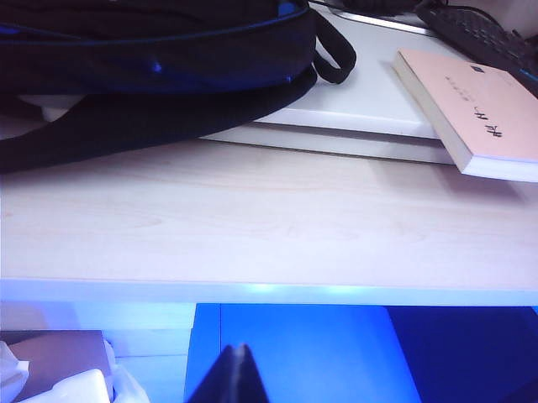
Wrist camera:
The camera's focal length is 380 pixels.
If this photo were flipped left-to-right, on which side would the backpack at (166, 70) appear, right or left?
right
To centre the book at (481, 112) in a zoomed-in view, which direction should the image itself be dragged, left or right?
left
